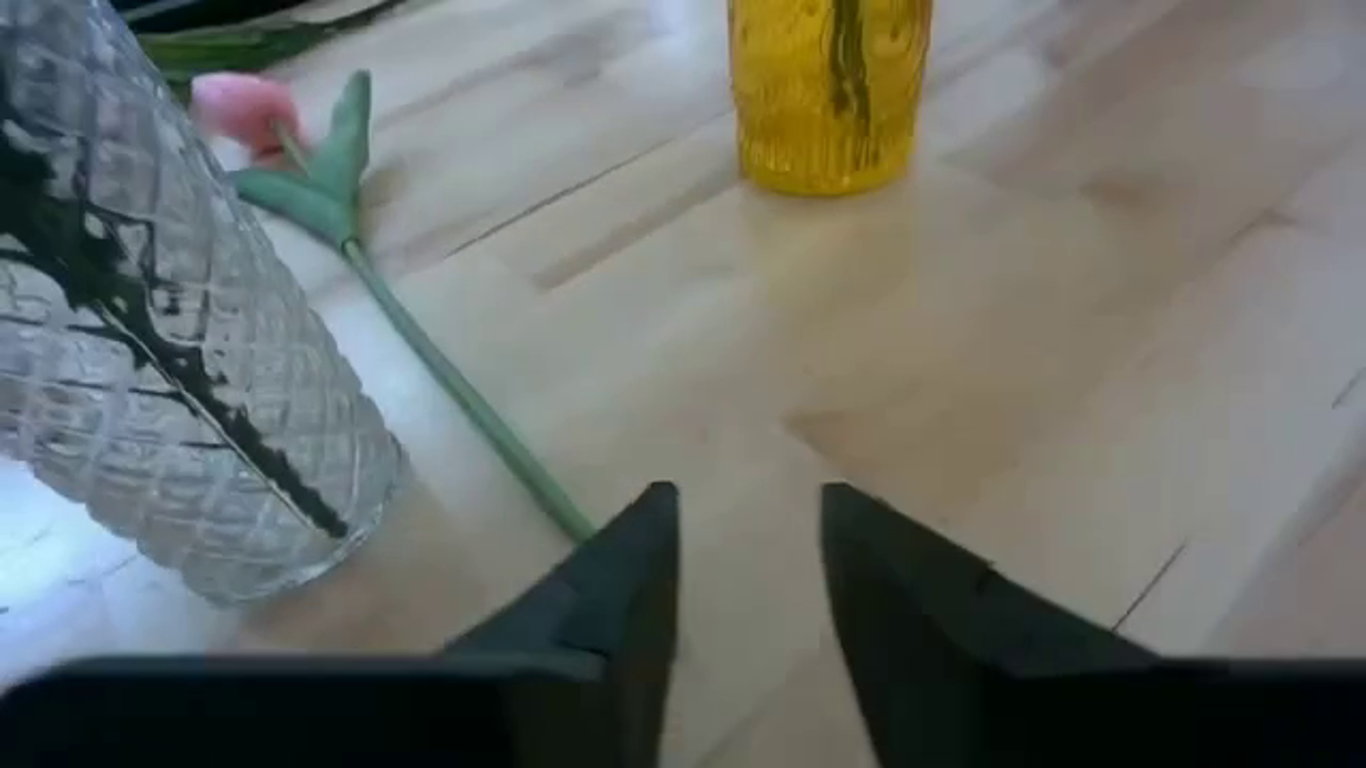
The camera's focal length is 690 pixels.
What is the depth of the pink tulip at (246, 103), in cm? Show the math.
Real span: about 2.9 cm
Opposite edges: (246, 75), (246, 146)
Apparent span = 146 - 75 = 71 px
Distance from the camera = focal length * real span / apparent span = 690 * 2.9 / 71 = 28.2 cm
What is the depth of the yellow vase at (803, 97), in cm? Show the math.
Real span: about 5.7 cm
Opposite edges: (735, 97), (916, 97)
Apparent span = 916 - 735 = 181 px
Distance from the camera = focal length * real span / apparent span = 690 * 5.7 / 181 = 21.7 cm
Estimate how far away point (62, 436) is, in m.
0.115
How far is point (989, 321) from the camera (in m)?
0.184
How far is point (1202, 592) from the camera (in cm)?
12.9
